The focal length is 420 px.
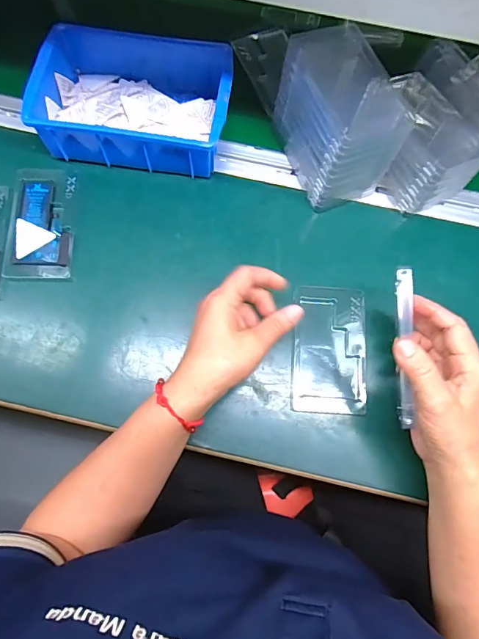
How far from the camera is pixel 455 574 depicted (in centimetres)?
34.1

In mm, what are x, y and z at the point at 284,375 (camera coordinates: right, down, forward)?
(45, 56, 426)

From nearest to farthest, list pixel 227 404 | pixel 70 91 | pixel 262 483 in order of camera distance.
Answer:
pixel 227 404 < pixel 70 91 < pixel 262 483

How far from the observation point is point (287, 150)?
47.3 cm

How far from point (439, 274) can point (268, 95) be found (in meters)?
0.283

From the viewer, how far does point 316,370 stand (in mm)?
429

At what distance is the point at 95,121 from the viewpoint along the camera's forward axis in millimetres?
448

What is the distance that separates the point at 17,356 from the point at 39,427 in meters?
0.863

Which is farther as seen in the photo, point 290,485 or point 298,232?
point 290,485

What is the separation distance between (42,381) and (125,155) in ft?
0.819

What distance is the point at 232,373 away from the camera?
0.338 m

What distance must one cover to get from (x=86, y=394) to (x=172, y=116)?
31.4 centimetres

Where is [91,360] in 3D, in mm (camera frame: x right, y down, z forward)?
(-151, 42, 425)

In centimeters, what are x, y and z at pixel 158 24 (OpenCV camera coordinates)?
(-16.6, -60.7, 85.1)

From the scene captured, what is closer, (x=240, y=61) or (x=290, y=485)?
(x=240, y=61)

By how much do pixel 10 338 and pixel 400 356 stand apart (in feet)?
1.218

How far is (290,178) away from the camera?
0.481 m

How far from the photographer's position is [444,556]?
35.0 centimetres

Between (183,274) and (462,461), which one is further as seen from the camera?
(183,274)

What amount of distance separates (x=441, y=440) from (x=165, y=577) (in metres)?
0.218

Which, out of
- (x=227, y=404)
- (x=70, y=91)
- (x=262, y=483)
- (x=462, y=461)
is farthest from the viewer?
(x=262, y=483)

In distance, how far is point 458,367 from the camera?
13.37 inches

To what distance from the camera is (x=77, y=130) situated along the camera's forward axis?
1.389ft
